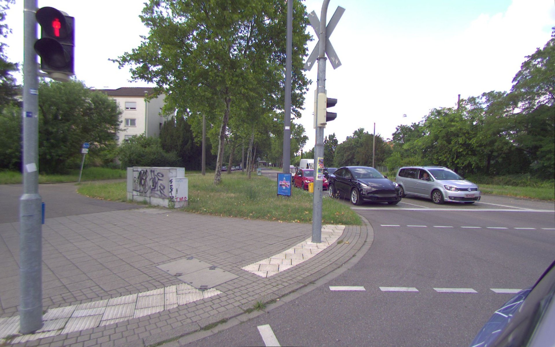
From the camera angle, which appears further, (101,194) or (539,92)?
(539,92)

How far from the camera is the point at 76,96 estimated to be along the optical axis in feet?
81.6

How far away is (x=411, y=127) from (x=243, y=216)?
243ft

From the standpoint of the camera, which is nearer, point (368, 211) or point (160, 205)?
point (368, 211)

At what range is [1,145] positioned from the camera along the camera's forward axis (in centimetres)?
2292

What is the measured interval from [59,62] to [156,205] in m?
8.73

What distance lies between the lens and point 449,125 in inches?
1257

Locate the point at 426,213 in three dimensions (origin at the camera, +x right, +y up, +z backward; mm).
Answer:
(5217, -1410, -9785)

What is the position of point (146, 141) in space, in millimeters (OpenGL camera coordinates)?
(-19936, 4297, -44920)

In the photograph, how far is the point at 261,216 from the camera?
8.55 meters

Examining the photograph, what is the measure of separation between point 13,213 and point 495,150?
130 ft

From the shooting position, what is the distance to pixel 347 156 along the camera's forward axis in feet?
238

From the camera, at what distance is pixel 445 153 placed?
3227cm

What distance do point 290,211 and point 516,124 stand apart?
102 feet

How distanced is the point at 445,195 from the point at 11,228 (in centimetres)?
1470

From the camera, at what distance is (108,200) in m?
12.1

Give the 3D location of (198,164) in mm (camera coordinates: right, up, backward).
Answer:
(-16203, 1281, -61616)

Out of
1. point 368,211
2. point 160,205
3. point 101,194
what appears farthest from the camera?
point 101,194

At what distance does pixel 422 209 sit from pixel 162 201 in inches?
381

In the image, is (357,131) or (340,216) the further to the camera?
(357,131)

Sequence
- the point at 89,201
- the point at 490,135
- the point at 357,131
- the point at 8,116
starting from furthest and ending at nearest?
the point at 357,131 → the point at 490,135 → the point at 8,116 → the point at 89,201

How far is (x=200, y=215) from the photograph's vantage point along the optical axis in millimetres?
8946

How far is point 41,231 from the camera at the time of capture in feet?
22.0
